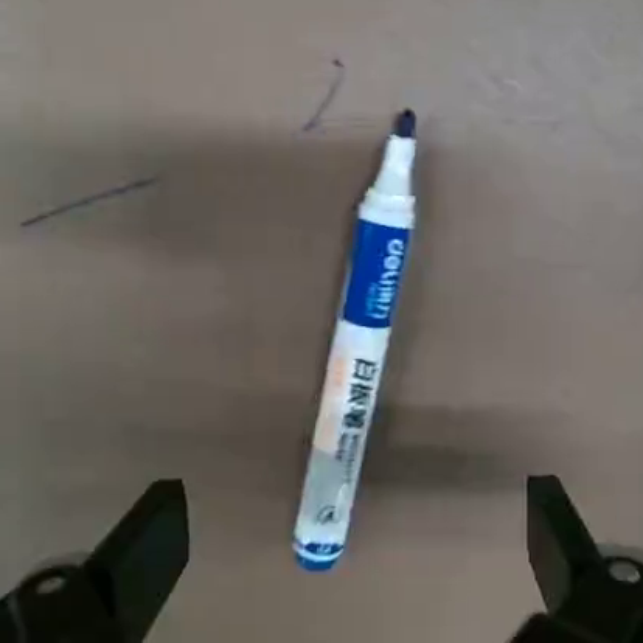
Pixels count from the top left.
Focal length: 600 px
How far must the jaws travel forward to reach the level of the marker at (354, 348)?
1.3 cm
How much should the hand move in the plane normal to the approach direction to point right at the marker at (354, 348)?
0.2 cm to the left / 3.3 cm up
